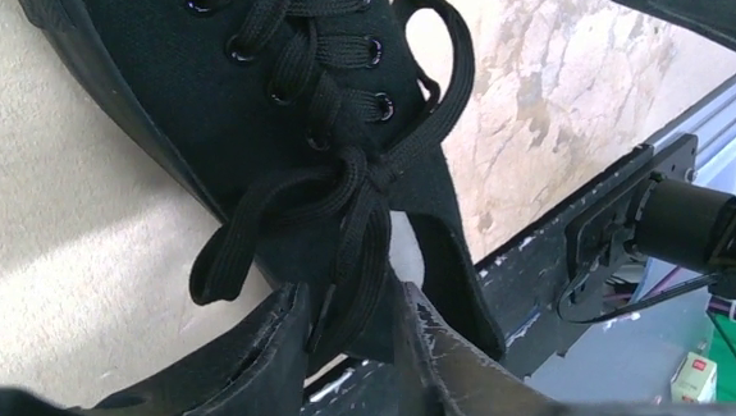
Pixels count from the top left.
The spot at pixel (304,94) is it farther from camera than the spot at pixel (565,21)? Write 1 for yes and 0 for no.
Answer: 0
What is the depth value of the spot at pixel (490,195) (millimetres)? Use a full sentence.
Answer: The range from the camera to the spot at pixel (490,195) is 306 mm.
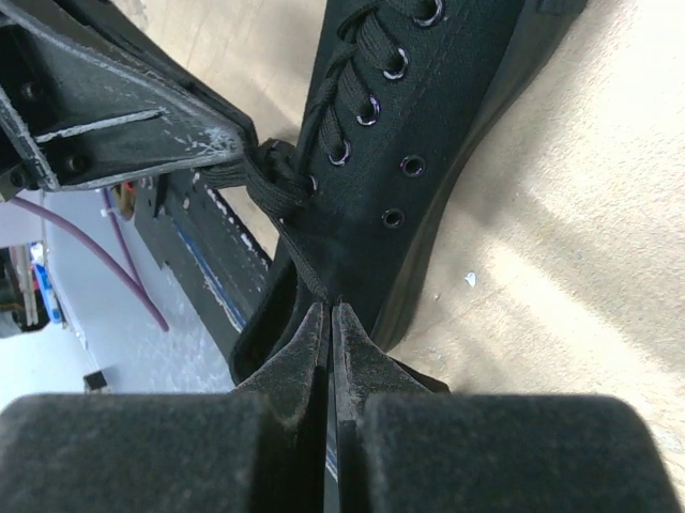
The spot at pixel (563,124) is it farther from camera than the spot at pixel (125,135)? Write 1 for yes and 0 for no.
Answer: 0
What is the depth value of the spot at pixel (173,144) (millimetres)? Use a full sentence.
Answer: The range from the camera to the spot at pixel (173,144) is 182 mm.
